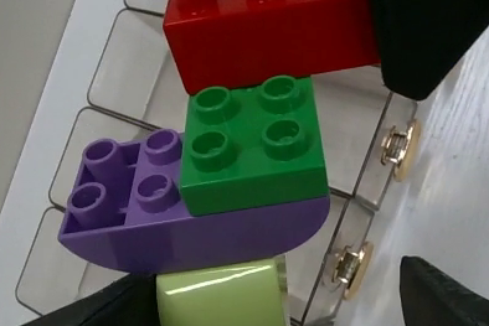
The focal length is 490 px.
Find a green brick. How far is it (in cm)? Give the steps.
Pixel: (253, 149)
Endpoints: (183, 154), (319, 133)
Size in the image = √((319 - 183)² + (154 - 133)²) = 138 px
Physical size ≈ 3.0 cm
Distance = focal length · physical size / size in the image = 490 · 3.0 / 138 = 10.7 cm
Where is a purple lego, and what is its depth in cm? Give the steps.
Pixel: (129, 223)
Endpoints: (76, 179), (294, 247)
Size in the image = √((294 - 76)² + (247 - 179)²) = 228 px
Physical size ≈ 5.5 cm
Distance = focal length · physical size / size in the image = 490 · 5.5 / 228 = 11.8 cm
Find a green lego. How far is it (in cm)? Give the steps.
Pixel: (222, 310)
Endpoints: (161, 321), (284, 302)
Size in the image = √((284 - 161)² + (321 - 302)²) = 124 px
Physical size ≈ 3.1 cm
Distance = focal length · physical size / size in the image = 490 · 3.1 / 124 = 12.2 cm
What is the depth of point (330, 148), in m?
0.35
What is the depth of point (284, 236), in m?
0.11
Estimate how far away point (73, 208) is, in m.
0.11
